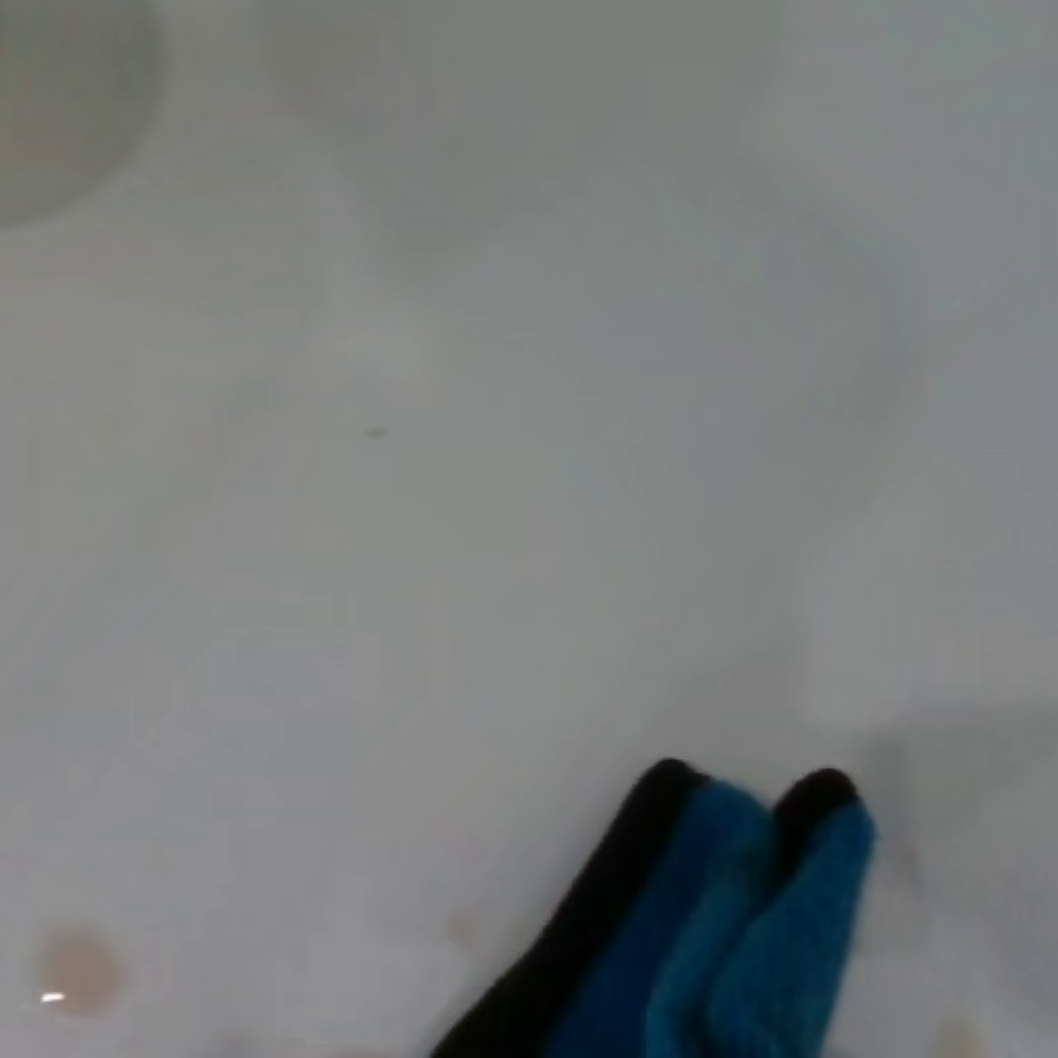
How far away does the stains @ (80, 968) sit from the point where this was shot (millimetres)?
230
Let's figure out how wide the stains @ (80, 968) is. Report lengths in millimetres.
14
